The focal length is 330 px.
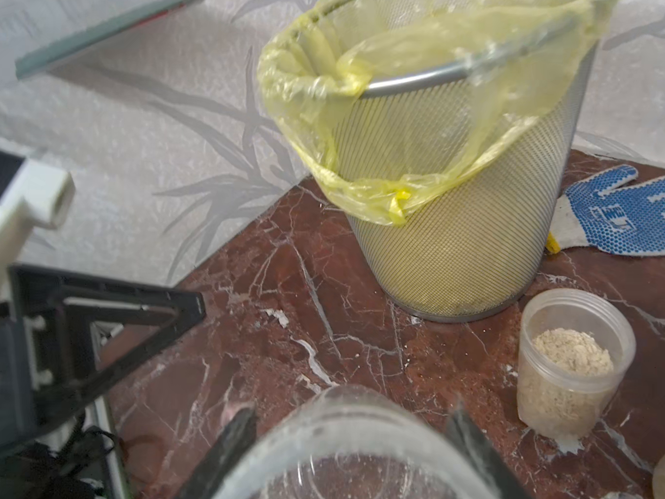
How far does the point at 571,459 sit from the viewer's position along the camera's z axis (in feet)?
0.902

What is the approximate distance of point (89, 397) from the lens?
0.162m

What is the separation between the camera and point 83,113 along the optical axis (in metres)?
0.495

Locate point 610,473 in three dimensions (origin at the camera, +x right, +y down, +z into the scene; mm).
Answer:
(223, 167, 261)

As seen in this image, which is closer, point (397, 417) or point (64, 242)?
point (397, 417)

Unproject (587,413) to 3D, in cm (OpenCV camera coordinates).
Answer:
(18.7, 11.2, 23.8)

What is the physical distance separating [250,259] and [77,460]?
31.1 cm

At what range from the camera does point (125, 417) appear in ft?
1.490

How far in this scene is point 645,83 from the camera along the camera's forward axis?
0.401m

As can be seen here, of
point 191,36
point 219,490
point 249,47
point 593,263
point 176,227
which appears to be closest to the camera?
point 219,490

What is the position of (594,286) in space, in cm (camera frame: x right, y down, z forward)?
(28.8, 3.8, 35.1)

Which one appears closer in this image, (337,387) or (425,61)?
(425,61)

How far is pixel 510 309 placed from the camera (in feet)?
1.209

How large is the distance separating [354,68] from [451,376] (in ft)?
0.973

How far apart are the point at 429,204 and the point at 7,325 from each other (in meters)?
0.241

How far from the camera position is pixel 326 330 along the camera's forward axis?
431mm

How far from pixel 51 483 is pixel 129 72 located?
0.490 m

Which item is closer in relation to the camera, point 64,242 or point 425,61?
point 425,61

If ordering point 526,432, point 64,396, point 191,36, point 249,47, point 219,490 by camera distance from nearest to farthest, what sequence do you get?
point 219,490, point 64,396, point 526,432, point 191,36, point 249,47

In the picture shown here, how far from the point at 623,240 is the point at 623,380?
0.151m

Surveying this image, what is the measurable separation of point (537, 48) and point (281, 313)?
0.403 metres

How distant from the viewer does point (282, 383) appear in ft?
1.332

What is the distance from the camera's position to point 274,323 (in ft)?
1.532
